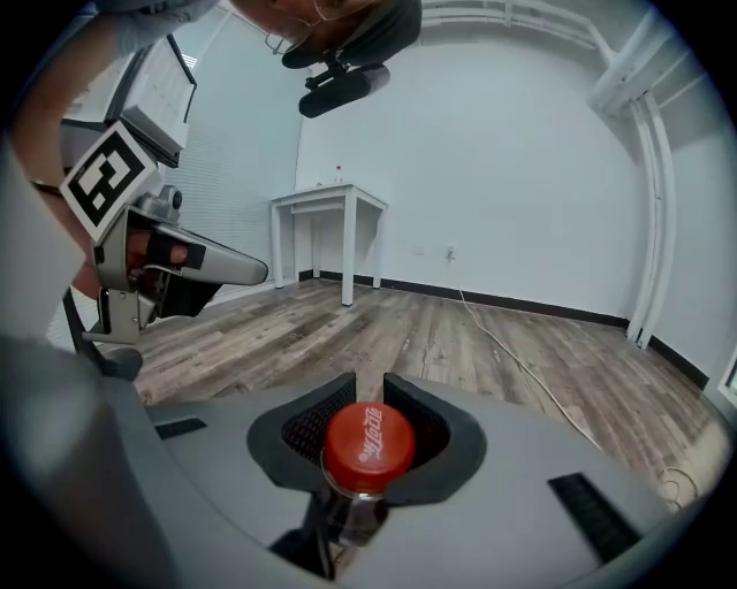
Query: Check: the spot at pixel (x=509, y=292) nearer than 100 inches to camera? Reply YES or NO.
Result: YES
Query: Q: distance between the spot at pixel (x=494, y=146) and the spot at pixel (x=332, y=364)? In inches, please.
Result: about 69.3 inches
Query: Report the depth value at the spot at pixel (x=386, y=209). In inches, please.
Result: about 55.6 inches
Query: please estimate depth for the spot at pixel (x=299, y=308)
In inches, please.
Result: about 39.9 inches
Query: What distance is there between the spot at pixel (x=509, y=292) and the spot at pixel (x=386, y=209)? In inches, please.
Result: about 47.9 inches
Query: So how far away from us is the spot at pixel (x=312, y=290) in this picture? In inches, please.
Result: about 54.8 inches
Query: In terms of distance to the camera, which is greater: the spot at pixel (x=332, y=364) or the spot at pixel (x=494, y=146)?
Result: the spot at pixel (x=494, y=146)
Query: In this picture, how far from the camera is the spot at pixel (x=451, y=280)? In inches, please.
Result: about 52.6 inches
